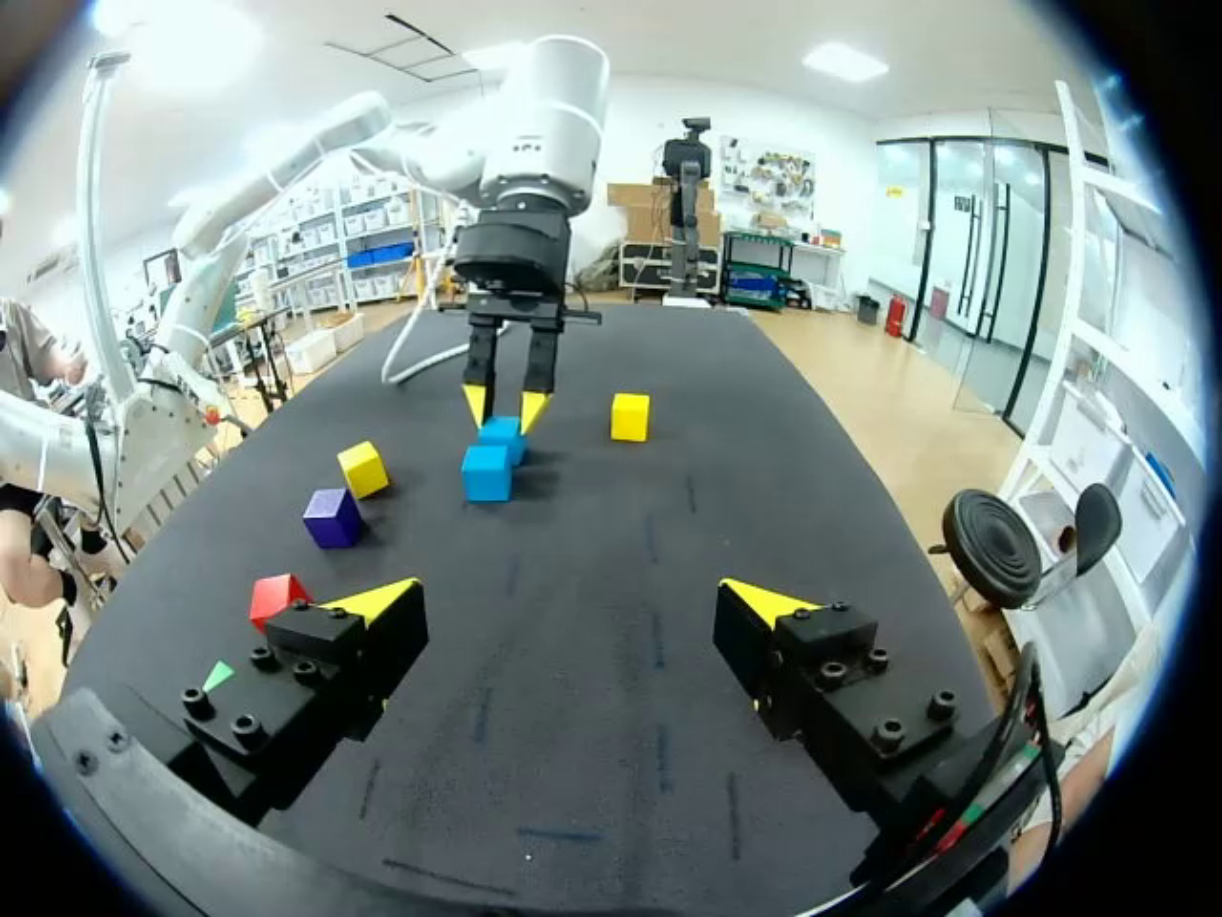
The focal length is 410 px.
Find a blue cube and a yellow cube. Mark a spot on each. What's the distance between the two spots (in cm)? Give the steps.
Blue cube: at (485, 467), depth ≈ 27.1 cm
Yellow cube: at (363, 467), depth ≈ 27.7 cm
Difference in the image plane ≈ 10.2 cm
Depth difference = 27.7 - 27.1 = 0.6 cm
Distance = √(difference in the image plane² + depth difference²) = √(10.2² + 0.6²) = 10.2 cm
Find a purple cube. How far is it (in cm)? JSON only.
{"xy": [333, 516], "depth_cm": 22.4}
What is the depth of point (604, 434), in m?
0.357
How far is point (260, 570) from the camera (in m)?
0.212
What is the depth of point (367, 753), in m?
0.127
